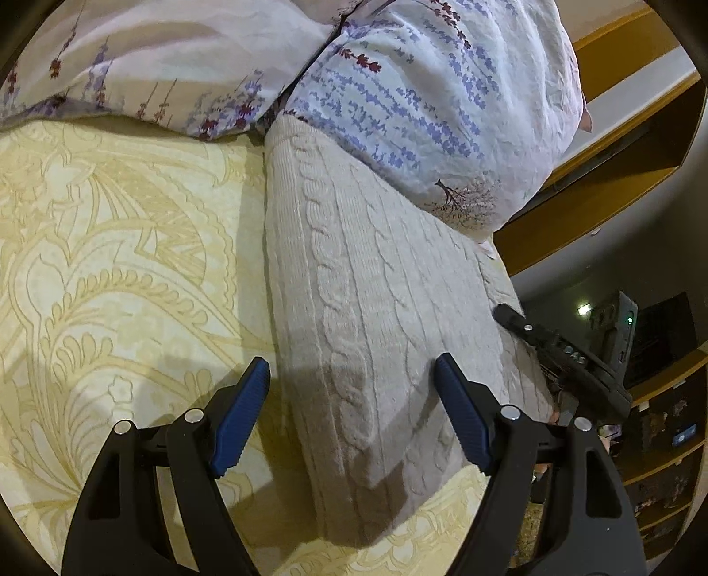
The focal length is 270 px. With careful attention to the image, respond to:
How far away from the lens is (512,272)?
1493mm

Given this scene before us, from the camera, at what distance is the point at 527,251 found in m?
1.42

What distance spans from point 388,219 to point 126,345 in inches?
5.96

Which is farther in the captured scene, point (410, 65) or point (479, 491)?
point (479, 491)

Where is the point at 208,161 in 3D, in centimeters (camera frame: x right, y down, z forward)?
(-9.4, -8.2, 14.6)

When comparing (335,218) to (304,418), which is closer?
(304,418)

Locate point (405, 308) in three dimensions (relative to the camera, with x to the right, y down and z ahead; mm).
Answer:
(26, 10, 130)

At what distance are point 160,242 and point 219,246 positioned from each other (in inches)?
1.29

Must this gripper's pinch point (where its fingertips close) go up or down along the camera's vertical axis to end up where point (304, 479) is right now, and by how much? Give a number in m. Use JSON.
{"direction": "down", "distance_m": 0.058}

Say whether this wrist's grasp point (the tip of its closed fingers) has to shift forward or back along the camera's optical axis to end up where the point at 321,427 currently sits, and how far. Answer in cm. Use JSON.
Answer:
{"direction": "back", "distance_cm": 3.6}

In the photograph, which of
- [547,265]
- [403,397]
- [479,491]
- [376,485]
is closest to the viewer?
[376,485]

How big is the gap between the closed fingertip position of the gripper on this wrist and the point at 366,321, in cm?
2.8

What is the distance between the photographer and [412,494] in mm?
91

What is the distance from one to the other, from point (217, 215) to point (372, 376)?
4.70 inches

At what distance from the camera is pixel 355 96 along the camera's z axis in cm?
16.1

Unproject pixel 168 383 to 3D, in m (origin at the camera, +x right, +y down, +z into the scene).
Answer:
(-0.076, 0.039, 0.089)

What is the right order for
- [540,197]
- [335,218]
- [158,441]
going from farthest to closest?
[540,197] > [335,218] > [158,441]

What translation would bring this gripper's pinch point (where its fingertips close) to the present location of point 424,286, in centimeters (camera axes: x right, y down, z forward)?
(4.1, -3.6, 1.9)

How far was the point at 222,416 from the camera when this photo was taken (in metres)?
0.07

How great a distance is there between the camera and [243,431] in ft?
0.26

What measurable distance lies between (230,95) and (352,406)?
19.1cm

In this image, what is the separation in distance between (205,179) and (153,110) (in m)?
0.06

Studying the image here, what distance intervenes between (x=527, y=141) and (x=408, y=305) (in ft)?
0.85

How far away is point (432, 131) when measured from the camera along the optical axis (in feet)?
0.64

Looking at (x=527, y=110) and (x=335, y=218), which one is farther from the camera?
(x=527, y=110)

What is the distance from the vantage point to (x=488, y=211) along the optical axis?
12.17 inches

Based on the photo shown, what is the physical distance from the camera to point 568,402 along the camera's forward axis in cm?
18.1
